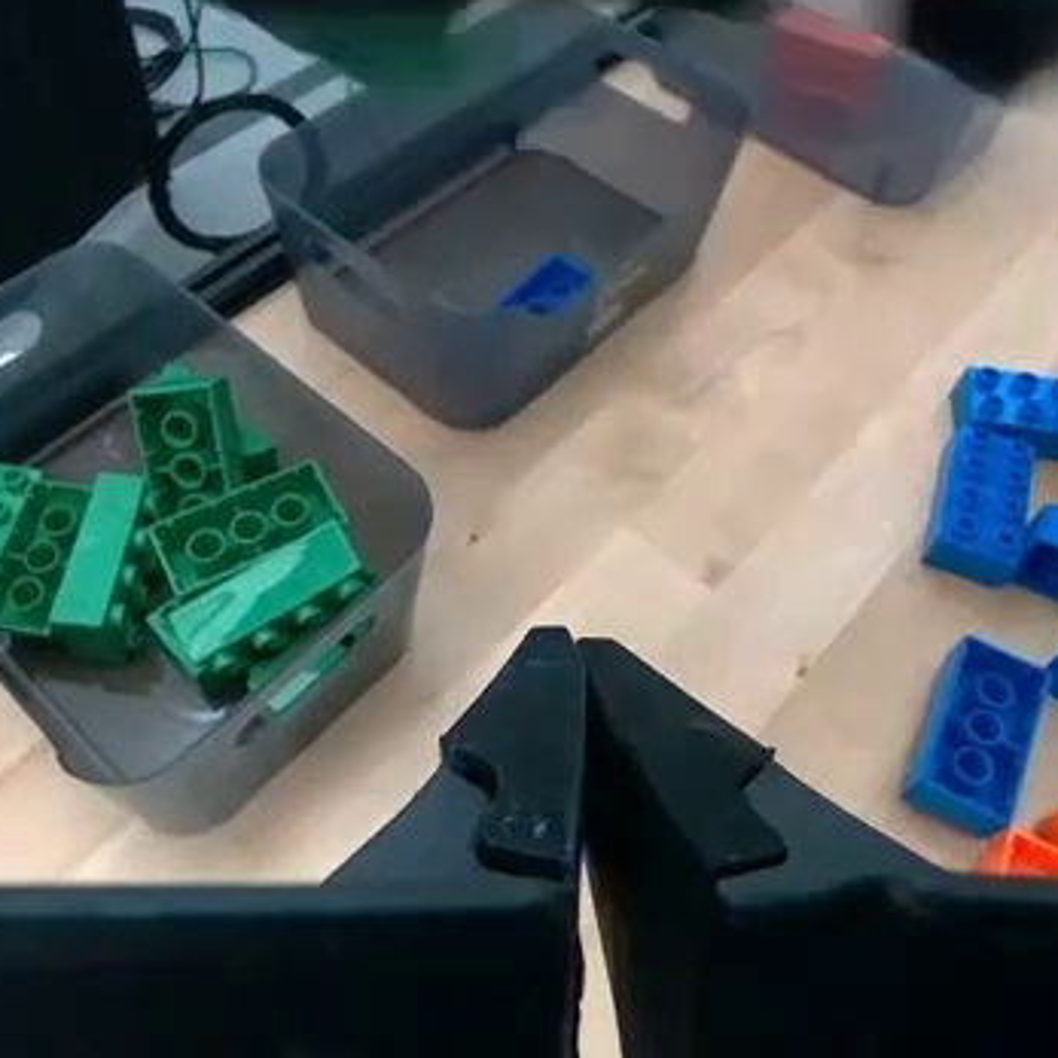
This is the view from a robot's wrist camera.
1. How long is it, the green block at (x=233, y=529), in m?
0.064 m.
